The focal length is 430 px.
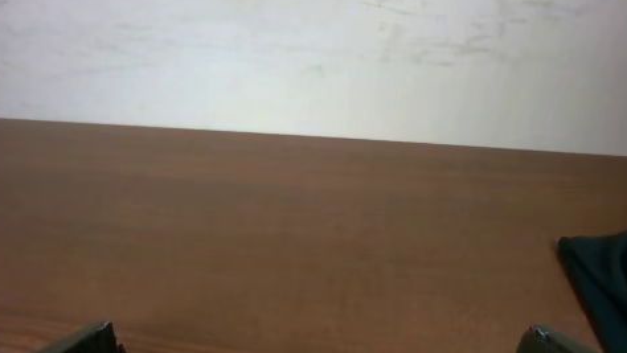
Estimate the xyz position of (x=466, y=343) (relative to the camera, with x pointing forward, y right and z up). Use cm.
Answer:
(30.6, 11.1, -12.1)

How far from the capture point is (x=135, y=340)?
306mm

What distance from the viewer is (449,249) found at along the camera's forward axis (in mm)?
402

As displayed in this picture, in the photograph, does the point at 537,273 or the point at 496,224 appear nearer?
the point at 537,273

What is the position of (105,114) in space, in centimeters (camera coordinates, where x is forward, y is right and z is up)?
(66.2, -31.9, 9.5)

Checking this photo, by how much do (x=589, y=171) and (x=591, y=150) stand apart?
64mm

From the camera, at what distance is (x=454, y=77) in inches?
22.55

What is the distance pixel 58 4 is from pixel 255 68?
283 mm

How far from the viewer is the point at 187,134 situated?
63.9 centimetres

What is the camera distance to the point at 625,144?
58.3cm

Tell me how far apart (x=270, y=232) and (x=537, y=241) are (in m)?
0.26

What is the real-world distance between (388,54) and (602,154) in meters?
0.33

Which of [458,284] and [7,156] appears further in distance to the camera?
[7,156]

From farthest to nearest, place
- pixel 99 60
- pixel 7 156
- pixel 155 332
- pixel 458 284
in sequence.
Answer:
pixel 99 60 > pixel 7 156 > pixel 458 284 > pixel 155 332

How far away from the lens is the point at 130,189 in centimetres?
49.6

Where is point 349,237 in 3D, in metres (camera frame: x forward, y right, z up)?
(0.419, 0.036, -0.060)

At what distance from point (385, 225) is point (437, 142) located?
230 mm

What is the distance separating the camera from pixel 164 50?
23.79 inches

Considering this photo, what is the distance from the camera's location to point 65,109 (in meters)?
0.67

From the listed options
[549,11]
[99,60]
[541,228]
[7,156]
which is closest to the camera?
[541,228]

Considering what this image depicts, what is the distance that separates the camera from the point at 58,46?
621 millimetres

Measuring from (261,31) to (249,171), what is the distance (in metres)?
0.19

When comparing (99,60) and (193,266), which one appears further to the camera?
(99,60)
